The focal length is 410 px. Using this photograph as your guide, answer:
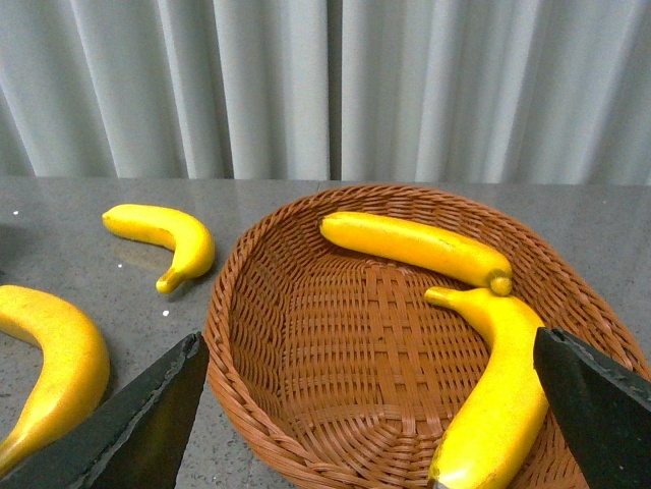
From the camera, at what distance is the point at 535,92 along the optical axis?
0.58 meters

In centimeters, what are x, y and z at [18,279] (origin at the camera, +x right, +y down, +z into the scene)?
(-30.7, 3.0, 40.1)

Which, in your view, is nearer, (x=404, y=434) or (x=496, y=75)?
(x=404, y=434)

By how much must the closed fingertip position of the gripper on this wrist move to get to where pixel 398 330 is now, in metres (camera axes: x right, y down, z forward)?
(0.049, 0.041, 0.219)

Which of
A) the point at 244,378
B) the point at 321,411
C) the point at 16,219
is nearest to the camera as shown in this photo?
the point at 244,378

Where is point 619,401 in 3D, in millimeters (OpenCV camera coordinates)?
(55, 29, 75)

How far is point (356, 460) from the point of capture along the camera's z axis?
0.741 feet

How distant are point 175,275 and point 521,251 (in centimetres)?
30.3

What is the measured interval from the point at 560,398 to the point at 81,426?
9.7 centimetres

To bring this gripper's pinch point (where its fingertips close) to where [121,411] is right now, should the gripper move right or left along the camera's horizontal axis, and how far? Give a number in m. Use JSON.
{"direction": "left", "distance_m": 0.043}

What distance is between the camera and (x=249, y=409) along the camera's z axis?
0.19 meters

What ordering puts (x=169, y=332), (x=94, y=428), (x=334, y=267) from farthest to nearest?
(x=334, y=267), (x=169, y=332), (x=94, y=428)

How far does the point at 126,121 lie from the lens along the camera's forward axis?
60.1 centimetres

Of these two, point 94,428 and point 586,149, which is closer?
point 94,428

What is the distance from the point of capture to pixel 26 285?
1.282ft

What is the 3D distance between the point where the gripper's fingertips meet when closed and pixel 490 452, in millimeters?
133

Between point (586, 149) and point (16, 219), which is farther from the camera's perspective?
point (586, 149)

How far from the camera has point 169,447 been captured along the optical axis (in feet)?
0.27

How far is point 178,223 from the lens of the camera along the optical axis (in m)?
0.43

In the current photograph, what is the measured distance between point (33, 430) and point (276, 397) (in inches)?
5.26

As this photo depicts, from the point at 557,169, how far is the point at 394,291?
441 mm

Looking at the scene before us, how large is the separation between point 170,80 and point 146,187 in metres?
0.16

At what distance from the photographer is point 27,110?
1.952ft

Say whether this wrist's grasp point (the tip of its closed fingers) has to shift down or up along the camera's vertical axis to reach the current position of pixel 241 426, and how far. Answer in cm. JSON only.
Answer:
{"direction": "down", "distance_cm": 5.8}

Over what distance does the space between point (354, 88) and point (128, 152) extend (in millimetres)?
358

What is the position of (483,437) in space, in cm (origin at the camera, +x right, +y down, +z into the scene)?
(7.6, 9.1, 19.4)

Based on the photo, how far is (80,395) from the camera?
0.24 meters
